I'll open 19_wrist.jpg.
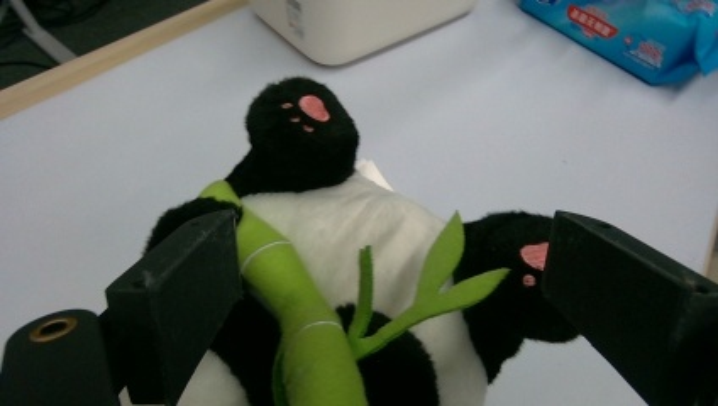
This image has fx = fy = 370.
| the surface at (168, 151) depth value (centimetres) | 30.1 |
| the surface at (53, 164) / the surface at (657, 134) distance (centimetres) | 51.9 |
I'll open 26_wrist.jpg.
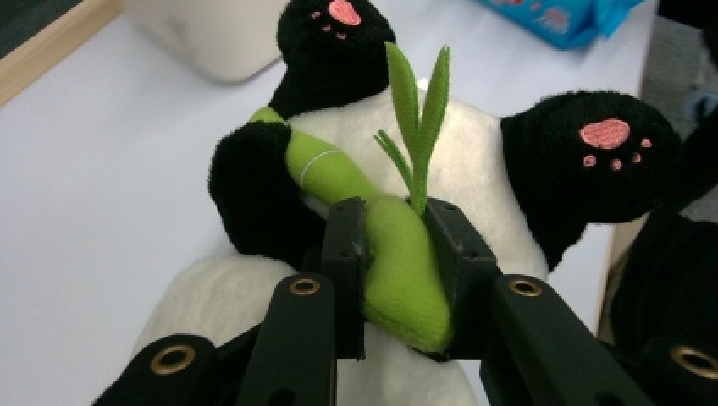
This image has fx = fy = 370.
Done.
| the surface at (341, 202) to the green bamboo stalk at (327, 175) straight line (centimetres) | 1.8 |
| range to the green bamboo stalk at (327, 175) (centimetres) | 12.4 |
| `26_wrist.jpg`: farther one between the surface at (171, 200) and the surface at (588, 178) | surface at (171, 200) |
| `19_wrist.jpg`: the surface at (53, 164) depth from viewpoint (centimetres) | 28.9 |
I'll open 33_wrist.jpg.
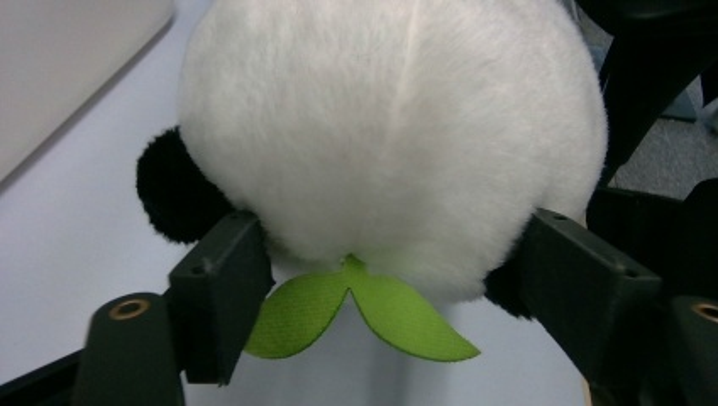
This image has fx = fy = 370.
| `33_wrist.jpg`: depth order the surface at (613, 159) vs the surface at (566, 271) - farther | surface at (613, 159) |
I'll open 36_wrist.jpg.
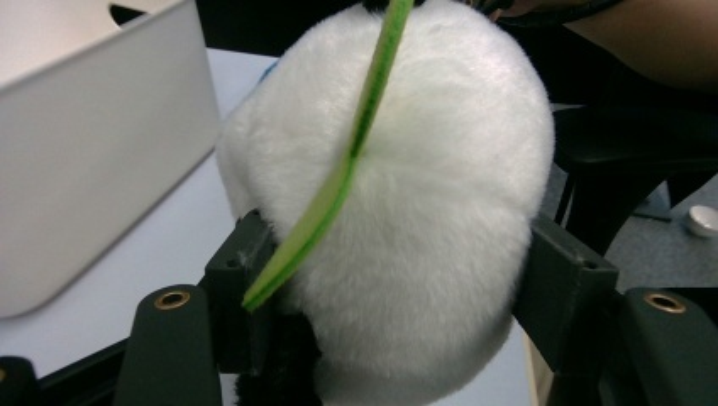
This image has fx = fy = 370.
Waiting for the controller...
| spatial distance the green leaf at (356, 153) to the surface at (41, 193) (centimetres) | 24.2 |
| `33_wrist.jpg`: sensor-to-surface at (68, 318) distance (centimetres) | 18.6 |
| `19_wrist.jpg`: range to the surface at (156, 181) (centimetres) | 28.3 |
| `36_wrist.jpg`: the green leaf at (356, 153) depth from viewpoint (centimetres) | 8.1 |
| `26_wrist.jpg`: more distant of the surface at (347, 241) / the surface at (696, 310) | surface at (696, 310) |
